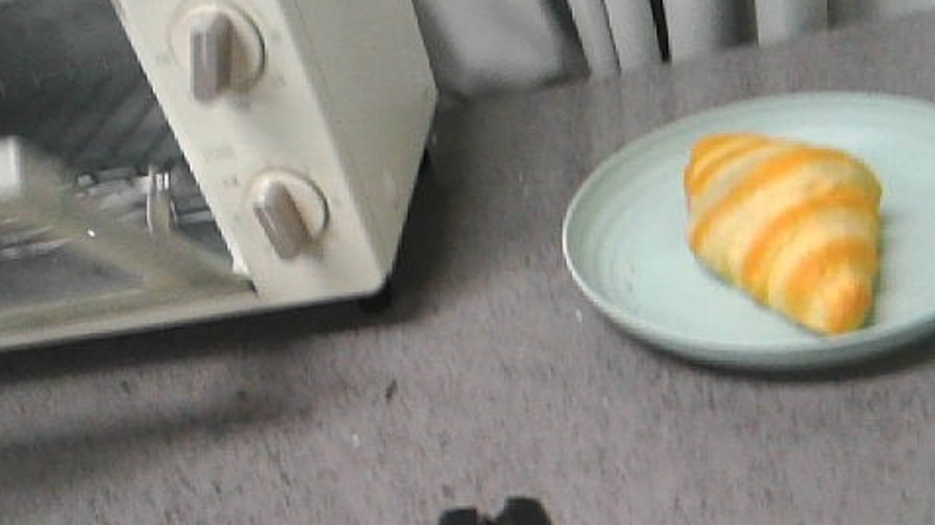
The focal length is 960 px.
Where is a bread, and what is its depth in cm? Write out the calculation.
Position in the image: (783, 210)
Endpoints: (689, 214), (878, 250)
Size in pixels = sqrt((878 - 689)**2 + (250 - 214)**2) = 192 px
Real size ~ 8.2 cm
Distance = focal length * real size / size in pixels = 960 * 8.2 / 192 = 41.0 cm
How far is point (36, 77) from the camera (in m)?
0.667
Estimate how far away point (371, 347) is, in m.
0.466
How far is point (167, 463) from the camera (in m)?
0.430
